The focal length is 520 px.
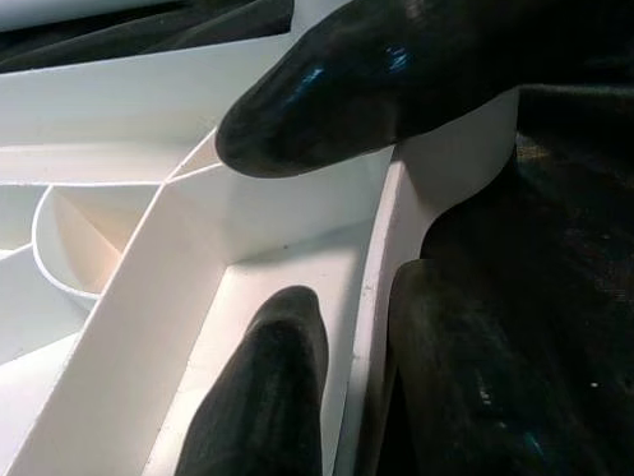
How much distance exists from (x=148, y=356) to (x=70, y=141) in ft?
0.533

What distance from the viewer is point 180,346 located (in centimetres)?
13.5

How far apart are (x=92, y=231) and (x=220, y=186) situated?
48 millimetres

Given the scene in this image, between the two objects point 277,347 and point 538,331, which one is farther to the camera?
point 538,331

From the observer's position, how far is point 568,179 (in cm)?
12.7

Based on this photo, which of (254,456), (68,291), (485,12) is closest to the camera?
(254,456)

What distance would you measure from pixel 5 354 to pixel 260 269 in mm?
85

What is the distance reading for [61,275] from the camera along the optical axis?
0.141m

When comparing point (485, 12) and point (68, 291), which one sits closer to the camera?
point (485, 12)

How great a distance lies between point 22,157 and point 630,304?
0.855 ft

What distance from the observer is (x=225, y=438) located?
0.060 m

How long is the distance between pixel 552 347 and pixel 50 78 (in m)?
0.227

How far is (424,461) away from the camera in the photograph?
0.063m

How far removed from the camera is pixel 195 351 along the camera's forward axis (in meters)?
0.138

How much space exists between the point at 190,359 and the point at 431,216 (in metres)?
0.074

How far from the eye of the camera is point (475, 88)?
0.301 feet

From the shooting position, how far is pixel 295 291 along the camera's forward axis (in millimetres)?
98

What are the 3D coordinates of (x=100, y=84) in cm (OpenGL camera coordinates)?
(-9.3, 6.5, -21.8)

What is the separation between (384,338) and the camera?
0.283ft

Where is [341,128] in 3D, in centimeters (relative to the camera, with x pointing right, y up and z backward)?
(0.4, 2.0, -9.4)

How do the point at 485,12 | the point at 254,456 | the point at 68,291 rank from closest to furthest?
the point at 254,456 → the point at 485,12 → the point at 68,291

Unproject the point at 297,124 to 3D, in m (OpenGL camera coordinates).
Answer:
(-0.003, 0.020, -0.093)
